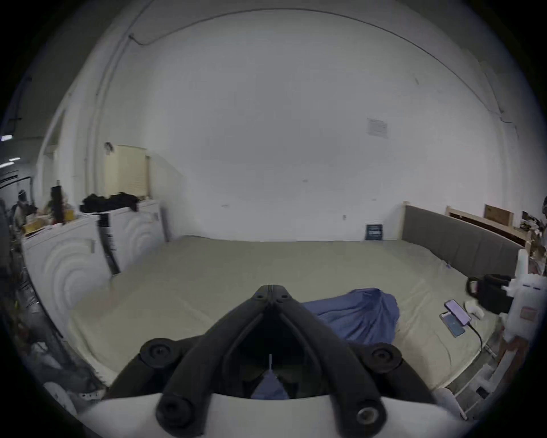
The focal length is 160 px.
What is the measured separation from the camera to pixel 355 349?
0.05 meters

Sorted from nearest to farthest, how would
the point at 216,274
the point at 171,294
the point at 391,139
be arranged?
the point at 171,294, the point at 216,274, the point at 391,139

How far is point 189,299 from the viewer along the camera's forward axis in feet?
1.77

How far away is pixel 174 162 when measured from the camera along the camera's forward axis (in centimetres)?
121.1

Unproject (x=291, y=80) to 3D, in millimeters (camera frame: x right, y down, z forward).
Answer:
(150, -1153, 1012)

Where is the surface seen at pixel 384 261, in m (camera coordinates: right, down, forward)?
(0.679, 0.254, 0.822)

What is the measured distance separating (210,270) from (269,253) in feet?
1.28

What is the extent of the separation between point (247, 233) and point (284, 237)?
307 millimetres

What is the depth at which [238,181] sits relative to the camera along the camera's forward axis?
1.23 meters

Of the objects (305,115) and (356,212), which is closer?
(305,115)

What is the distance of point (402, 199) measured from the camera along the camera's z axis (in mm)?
1183

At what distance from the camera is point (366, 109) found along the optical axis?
103.1 cm

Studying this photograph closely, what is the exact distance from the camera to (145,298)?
48.5 cm

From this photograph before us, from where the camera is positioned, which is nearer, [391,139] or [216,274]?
[216,274]

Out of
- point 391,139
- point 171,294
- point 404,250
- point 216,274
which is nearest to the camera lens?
point 171,294

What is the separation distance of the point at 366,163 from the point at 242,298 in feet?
4.29

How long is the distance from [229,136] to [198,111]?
0.41 meters

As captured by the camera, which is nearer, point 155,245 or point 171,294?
point 171,294

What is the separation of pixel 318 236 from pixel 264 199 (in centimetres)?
53.2

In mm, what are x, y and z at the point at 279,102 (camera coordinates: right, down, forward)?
(42, -936, 1069)

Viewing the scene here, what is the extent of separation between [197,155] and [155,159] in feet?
1.62

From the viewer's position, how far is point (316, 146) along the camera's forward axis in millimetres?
1142

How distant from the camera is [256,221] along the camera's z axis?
1293 mm
